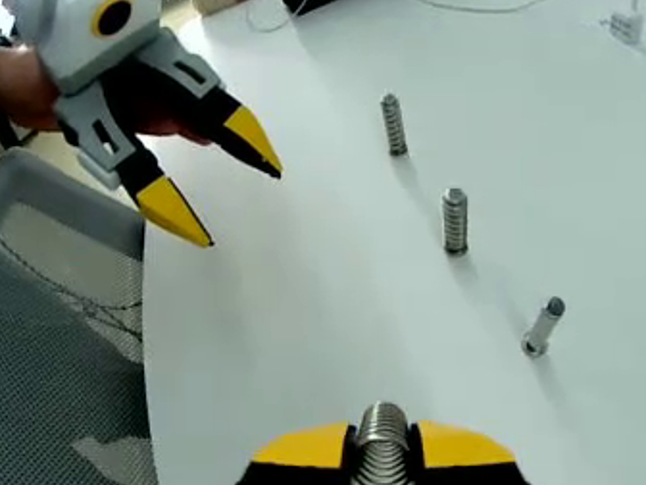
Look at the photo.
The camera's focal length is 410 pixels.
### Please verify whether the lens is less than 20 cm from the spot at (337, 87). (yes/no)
no

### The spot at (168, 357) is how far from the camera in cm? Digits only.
28.3

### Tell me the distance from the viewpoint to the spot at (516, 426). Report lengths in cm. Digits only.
19.1

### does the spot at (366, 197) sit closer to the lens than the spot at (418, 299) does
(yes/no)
no

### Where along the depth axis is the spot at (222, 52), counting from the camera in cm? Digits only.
55.4

